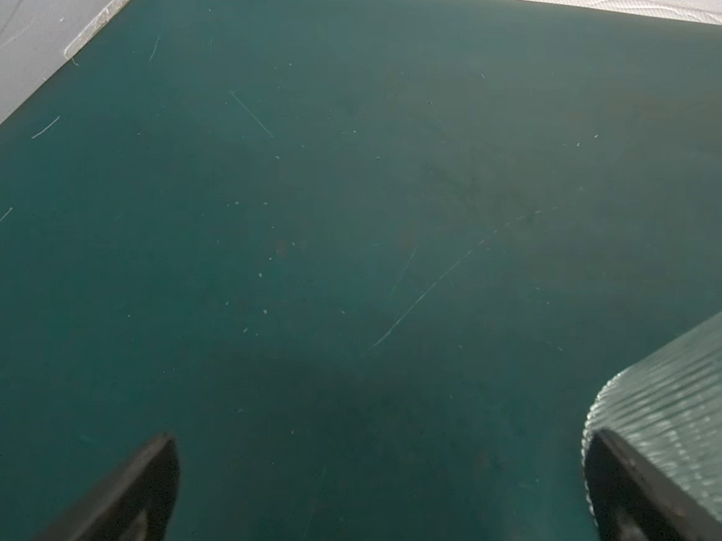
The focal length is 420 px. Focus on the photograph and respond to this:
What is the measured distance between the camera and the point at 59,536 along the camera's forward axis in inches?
2.86

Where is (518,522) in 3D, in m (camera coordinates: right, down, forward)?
(0.054, 0.078, 0.148)

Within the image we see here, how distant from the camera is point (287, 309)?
187mm

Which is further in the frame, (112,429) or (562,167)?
(562,167)

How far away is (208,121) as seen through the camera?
248 mm

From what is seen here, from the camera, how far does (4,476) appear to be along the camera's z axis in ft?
0.516

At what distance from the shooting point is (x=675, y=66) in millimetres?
283

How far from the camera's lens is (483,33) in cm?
30.3

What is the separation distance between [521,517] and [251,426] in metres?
0.099

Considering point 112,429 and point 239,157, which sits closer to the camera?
point 112,429

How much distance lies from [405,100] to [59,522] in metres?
0.244

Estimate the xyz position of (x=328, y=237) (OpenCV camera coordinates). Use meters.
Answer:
(-0.016, -0.016, 0.206)

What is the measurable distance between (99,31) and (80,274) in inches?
8.16

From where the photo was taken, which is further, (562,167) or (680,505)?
(562,167)

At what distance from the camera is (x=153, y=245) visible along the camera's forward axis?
8.04 inches

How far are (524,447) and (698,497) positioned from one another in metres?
0.062

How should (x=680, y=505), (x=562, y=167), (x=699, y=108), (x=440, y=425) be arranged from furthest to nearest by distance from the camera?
(x=699, y=108) → (x=562, y=167) → (x=440, y=425) → (x=680, y=505)

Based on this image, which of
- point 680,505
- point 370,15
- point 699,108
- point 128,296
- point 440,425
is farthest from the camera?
point 370,15

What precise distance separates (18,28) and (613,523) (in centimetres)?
40.1

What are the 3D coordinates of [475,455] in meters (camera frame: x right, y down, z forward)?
(0.042, 0.062, 0.158)

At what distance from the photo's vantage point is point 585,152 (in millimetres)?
237

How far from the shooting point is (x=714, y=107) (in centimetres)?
25.9

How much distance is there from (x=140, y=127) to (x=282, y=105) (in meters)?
0.084
